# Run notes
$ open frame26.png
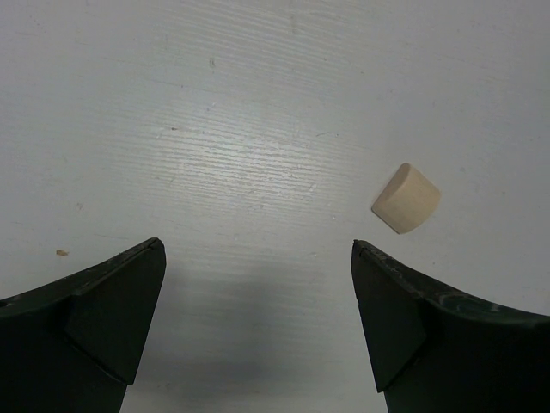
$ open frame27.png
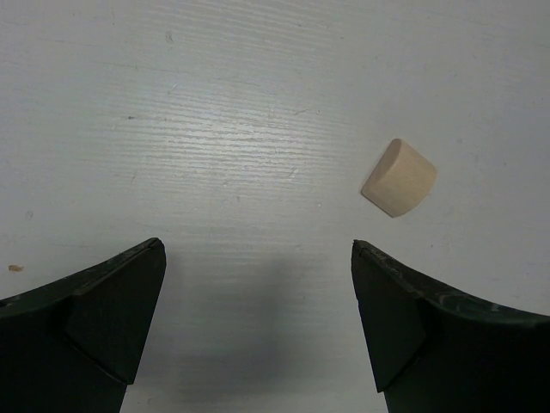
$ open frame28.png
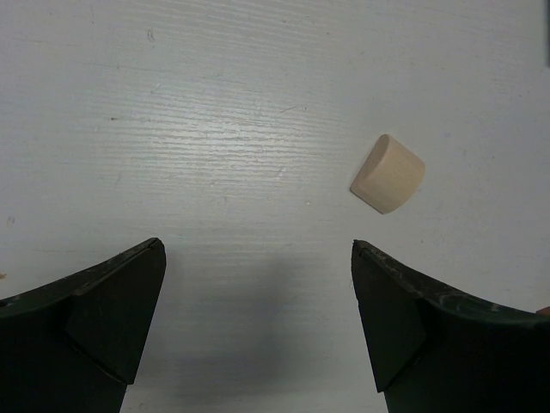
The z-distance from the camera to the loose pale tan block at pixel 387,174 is 0.199 m.
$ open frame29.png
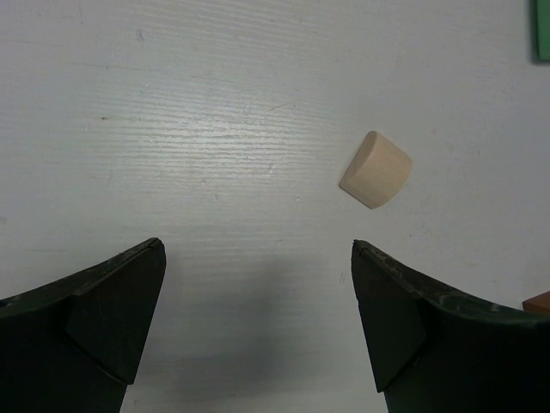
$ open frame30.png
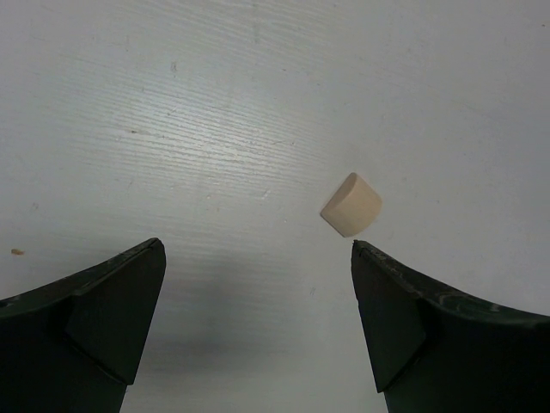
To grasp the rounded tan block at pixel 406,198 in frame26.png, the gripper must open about 0.035 m.
